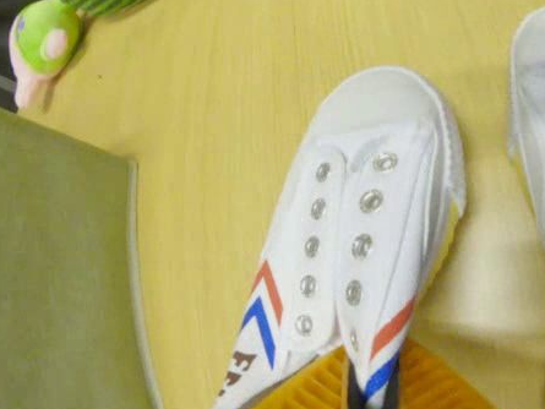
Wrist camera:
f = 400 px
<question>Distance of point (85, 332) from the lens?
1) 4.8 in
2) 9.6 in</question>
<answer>2)</answer>
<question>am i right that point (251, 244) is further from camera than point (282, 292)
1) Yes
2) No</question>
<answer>1)</answer>
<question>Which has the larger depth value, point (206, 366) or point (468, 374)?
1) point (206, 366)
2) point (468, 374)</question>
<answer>1)</answer>
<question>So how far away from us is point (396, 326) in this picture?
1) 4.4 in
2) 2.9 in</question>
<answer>1)</answer>
